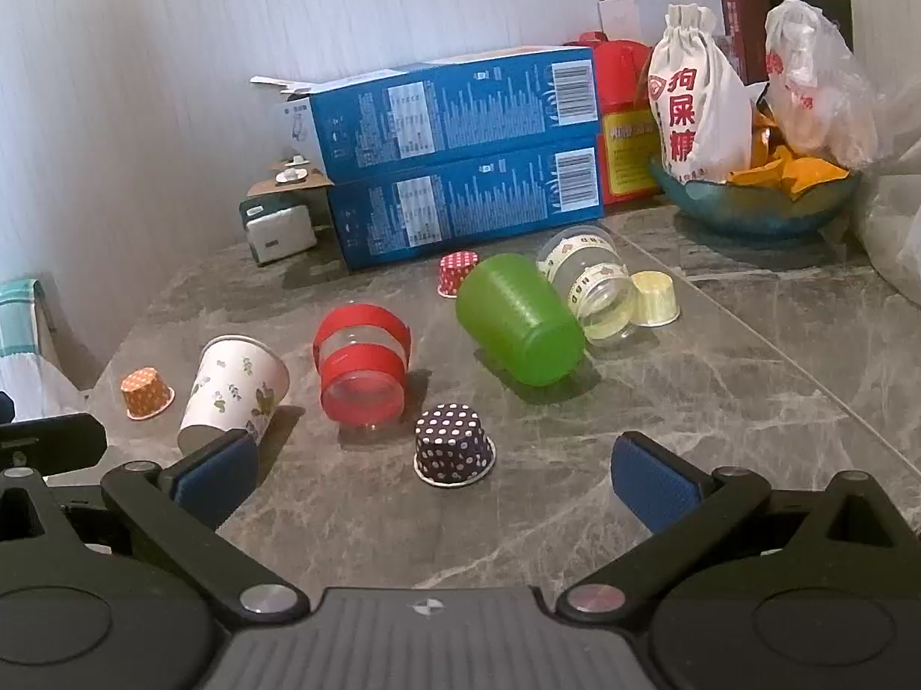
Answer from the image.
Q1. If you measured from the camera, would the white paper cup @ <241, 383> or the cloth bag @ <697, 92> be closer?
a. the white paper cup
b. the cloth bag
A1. a

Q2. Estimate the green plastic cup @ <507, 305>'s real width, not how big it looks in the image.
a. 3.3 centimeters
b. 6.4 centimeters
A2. b

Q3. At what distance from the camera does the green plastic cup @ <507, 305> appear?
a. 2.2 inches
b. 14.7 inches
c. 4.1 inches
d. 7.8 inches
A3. b

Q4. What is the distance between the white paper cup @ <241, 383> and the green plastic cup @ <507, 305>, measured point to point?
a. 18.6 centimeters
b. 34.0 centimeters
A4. a

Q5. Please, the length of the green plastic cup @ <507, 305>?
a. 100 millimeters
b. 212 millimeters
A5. a

